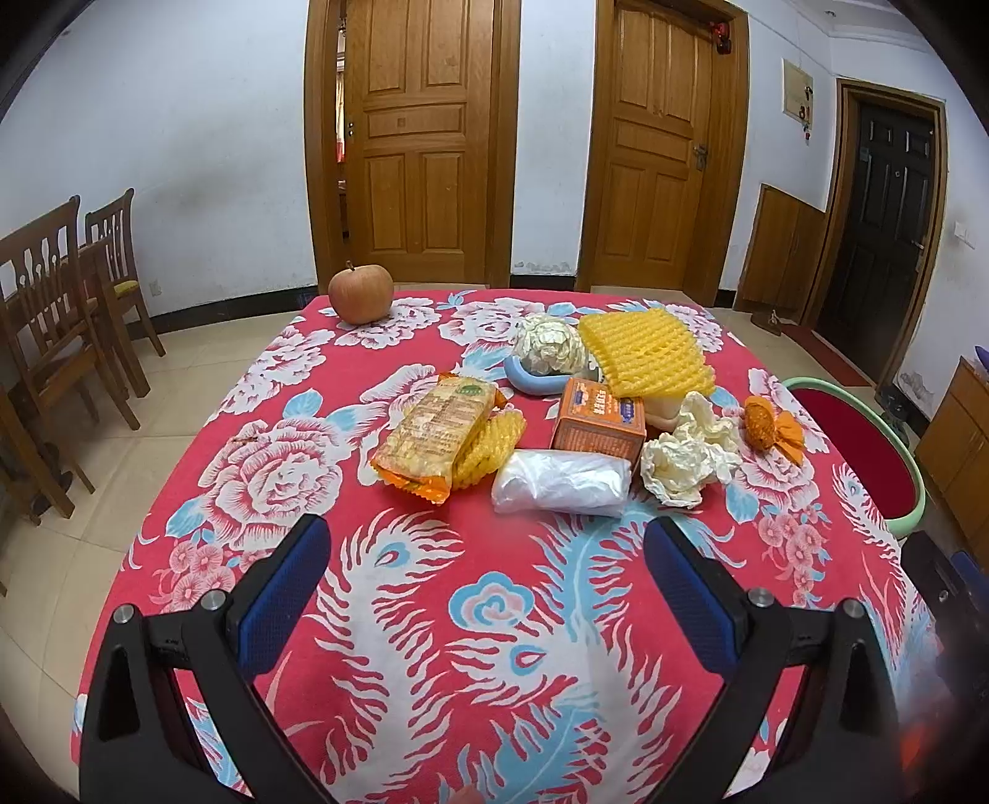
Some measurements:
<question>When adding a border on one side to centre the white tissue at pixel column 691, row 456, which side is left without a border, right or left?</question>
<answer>left</answer>
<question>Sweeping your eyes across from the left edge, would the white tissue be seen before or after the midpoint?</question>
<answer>after</answer>
